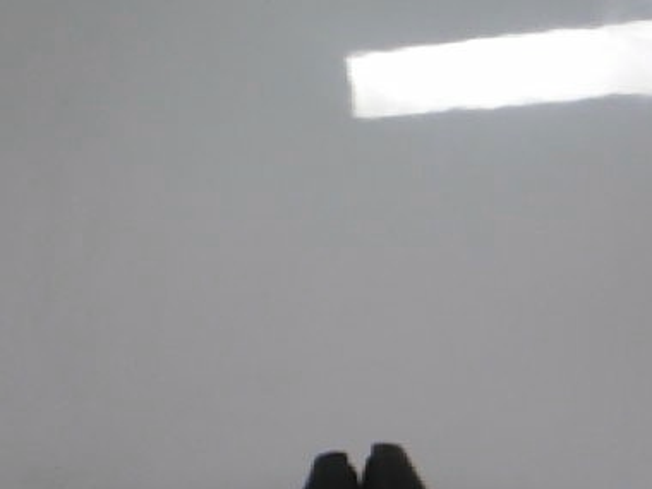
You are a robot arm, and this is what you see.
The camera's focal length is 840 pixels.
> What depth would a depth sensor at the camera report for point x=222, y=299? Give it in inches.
Roughly 11.2in
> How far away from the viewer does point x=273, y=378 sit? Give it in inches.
Roughly 10.7in
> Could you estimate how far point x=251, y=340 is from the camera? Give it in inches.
Roughly 10.9in
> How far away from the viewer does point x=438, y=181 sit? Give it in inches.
Roughly 11.0in
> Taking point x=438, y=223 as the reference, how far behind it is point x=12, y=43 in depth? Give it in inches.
Roughly 2.5in
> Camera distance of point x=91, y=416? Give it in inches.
Roughly 11.0in
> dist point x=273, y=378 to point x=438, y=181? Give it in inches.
Roughly 3.3in
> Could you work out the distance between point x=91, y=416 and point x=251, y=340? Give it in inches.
Roughly 2.3in
